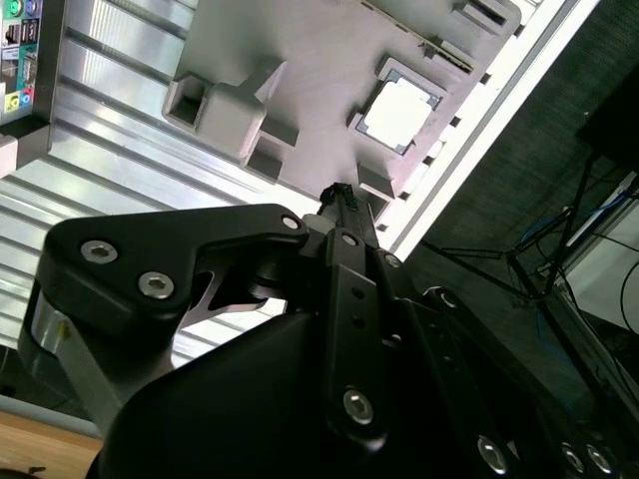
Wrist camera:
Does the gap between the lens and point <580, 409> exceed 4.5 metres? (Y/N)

N

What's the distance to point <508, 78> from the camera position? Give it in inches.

12.5 inches

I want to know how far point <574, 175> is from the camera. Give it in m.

1.236 metres

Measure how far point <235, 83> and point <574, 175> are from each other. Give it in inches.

50.0 inches

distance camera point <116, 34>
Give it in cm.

31.1 centimetres

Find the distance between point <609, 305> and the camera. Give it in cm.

134.3 centimetres

